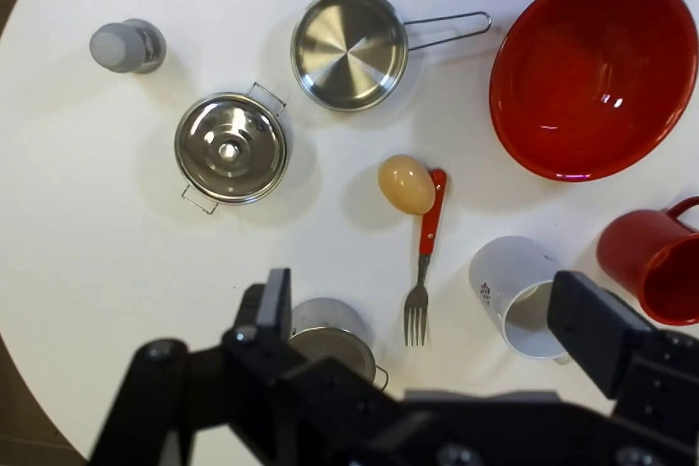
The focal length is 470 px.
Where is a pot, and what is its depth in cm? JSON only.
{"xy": [325, 312], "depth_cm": 49.3}
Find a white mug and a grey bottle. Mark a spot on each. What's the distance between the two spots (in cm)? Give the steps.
White mug: at (507, 278), depth ≈ 42.9 cm
Grey bottle: at (125, 46), depth ≈ 36.7 cm
Difference in the image plane ≈ 36.8 cm
Depth difference = 42.9 - 36.7 = 6.2 cm
Distance = √(difference in the image plane² + depth difference²) = √(36.8² + 6.2²) = 37.3 cm
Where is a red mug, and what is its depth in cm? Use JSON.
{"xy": [639, 250], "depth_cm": 43.0}
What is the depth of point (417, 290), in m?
0.502
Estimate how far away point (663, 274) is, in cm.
46.1
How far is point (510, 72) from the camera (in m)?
0.410
